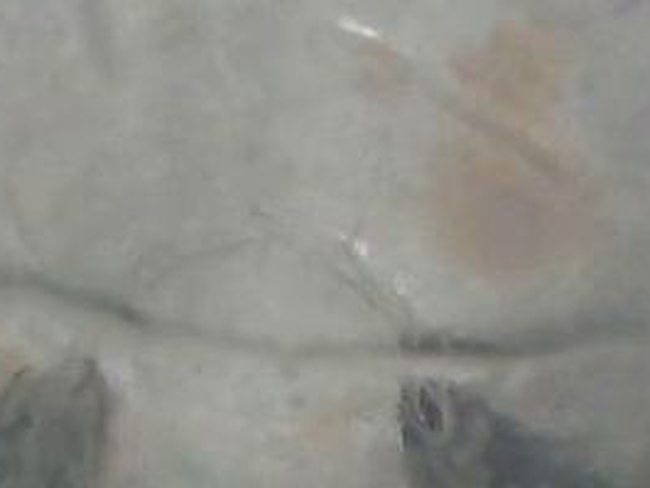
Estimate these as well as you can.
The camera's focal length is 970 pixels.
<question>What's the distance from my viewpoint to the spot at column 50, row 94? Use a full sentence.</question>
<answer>Seen from the camera, the spot at column 50, row 94 lies at a depth of 266 mm.</answer>
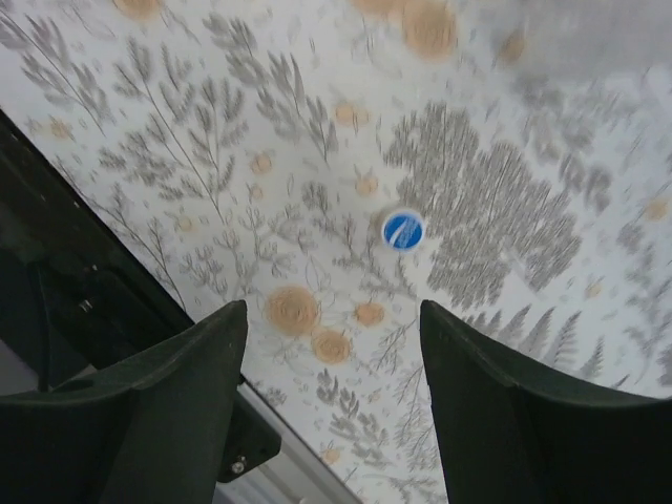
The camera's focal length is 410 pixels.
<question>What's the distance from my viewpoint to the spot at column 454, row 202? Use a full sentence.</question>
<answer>Seen from the camera, the spot at column 454, row 202 lies at a depth of 273 mm.</answer>
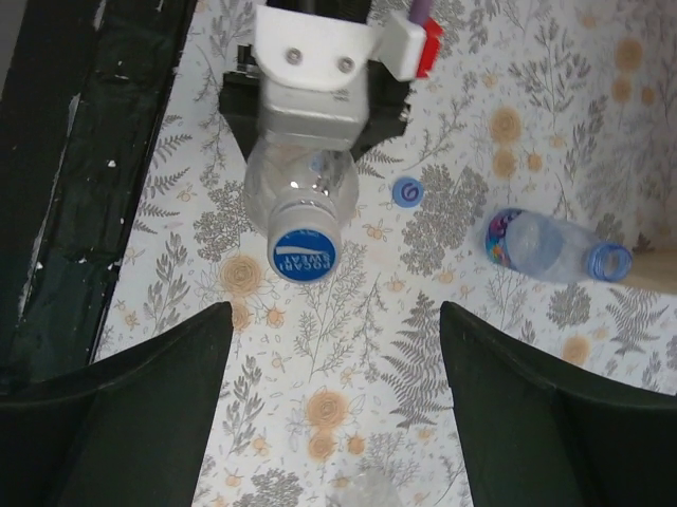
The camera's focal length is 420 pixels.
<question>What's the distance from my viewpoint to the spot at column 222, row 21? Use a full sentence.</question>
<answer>Seen from the camera, the spot at column 222, row 21 lies at a depth of 382 mm.</answer>
